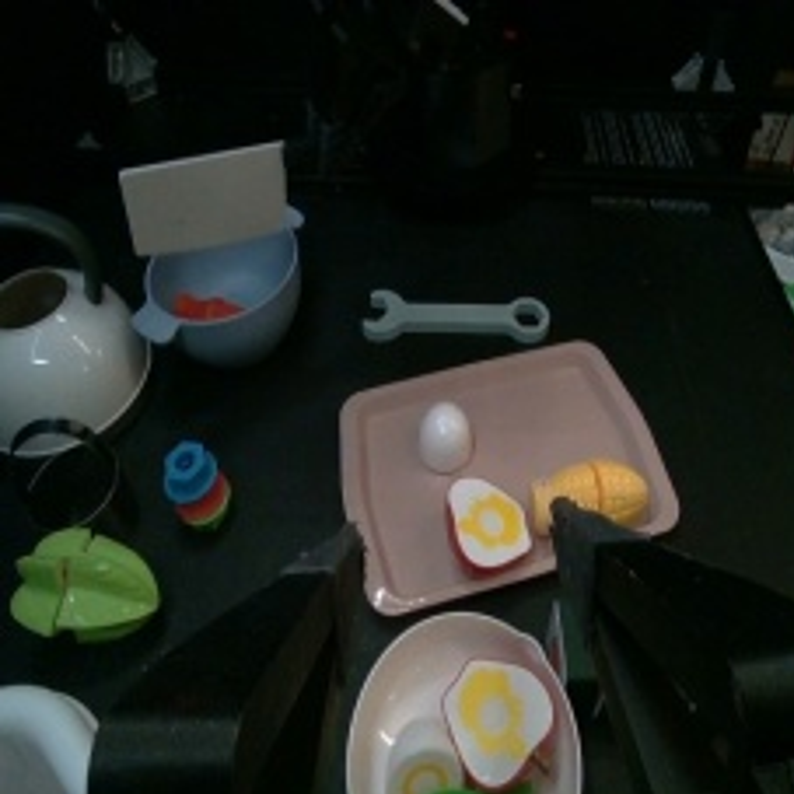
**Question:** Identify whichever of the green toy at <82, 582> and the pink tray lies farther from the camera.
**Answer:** the pink tray

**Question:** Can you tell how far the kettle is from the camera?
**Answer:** ~0.387 m

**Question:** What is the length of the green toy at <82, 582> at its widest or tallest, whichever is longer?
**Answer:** ~0.078 m

